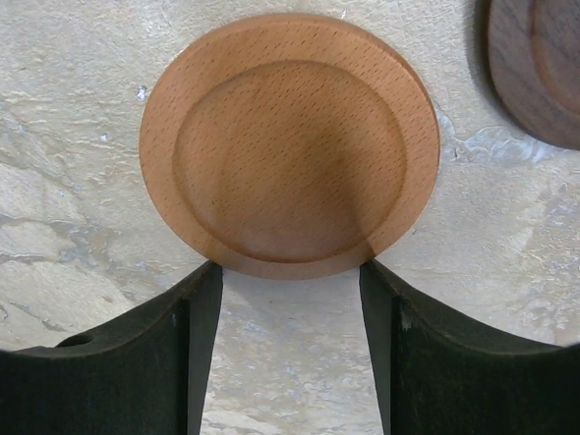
<question>Of the spot at pixel <69, 3> and the spot at pixel <207, 334>, which lies nearer to the camera?</question>
<answer>That's the spot at pixel <69, 3>.</answer>
<question>The spot at pixel <207, 334> from the spot at pixel <291, 318>, distance?</question>
<answer>Just about 5.5 cm.</answer>
<question>please estimate depth for the spot at pixel <360, 185></question>
<answer>I'd say 12.0 cm.</answer>
